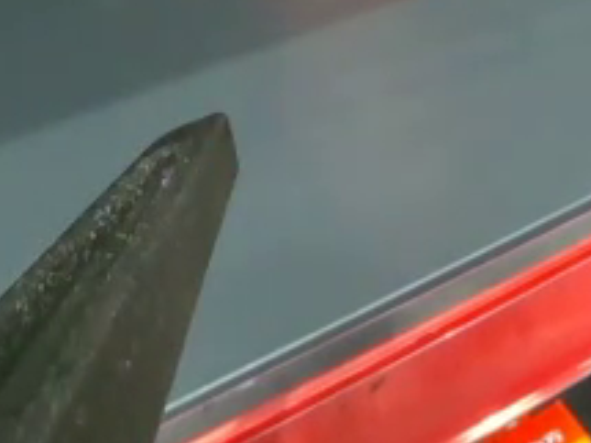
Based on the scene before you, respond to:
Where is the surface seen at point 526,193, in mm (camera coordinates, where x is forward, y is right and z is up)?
(263, 68, 8)

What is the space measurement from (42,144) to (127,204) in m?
0.211

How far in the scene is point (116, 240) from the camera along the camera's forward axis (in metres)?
0.108

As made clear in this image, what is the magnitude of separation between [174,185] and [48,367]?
3.2 cm

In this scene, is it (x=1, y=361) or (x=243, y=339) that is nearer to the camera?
(x=1, y=361)

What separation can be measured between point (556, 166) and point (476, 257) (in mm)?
43

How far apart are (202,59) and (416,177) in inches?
3.89

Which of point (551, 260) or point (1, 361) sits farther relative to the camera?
point (551, 260)

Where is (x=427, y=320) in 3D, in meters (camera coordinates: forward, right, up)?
(0.245, 0.036, -0.027)

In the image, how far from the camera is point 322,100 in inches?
12.07

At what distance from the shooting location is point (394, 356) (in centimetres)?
24.3

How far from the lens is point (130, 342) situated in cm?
10.3

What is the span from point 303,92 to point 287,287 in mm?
83

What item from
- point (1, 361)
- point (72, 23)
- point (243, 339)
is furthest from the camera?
point (72, 23)

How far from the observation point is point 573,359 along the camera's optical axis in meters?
0.261

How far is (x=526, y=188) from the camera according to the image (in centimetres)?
26.4

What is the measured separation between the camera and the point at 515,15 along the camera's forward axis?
0.322m

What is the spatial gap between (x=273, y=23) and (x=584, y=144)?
0.419ft

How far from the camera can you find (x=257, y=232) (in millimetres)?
272

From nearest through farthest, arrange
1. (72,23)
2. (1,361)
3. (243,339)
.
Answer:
(1,361)
(243,339)
(72,23)

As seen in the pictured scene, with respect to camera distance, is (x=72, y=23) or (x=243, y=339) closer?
(x=243, y=339)

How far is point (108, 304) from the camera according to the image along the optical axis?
0.099m

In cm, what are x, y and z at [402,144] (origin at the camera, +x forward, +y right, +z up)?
(28.6, 3.4, 2.4)
